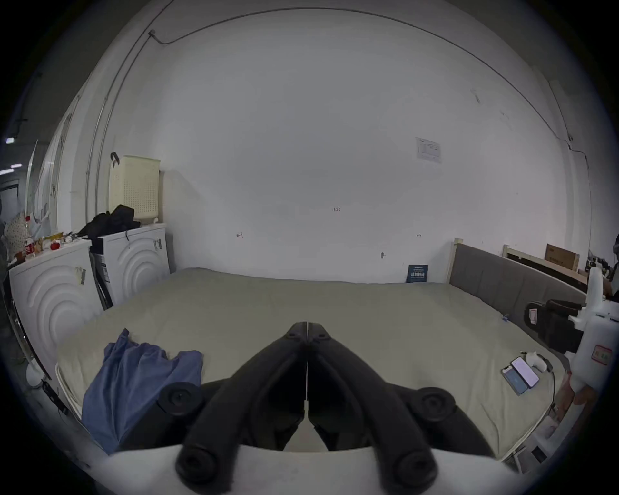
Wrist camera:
How much distance separates the camera from the surface at 248,253, in cm? Digits only.
120.4
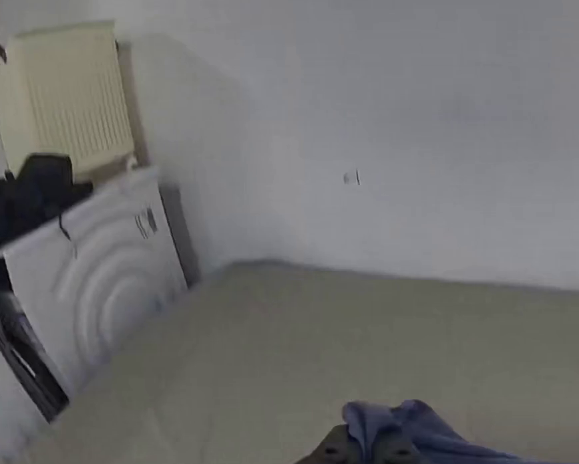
How much distance separates the camera from the surface at 117,392, in cm? Digits only.
73.0
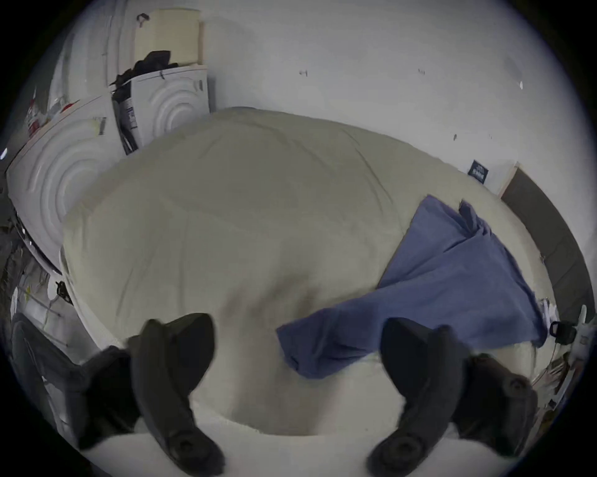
How much distance separates the camera from the surface at 338,303, in cm? Digits only.
18.2
